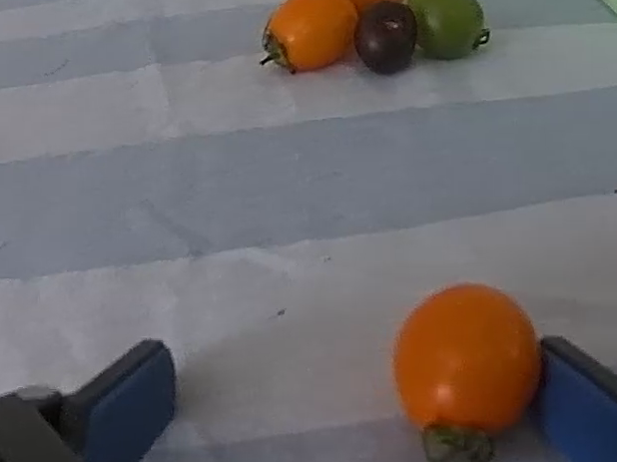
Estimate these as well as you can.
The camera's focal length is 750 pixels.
**how wide is the orange fruit, more than 1.7 centimeters? Return a boolean.**
true

**Report the depth value at the orange fruit.**
13.3 centimeters

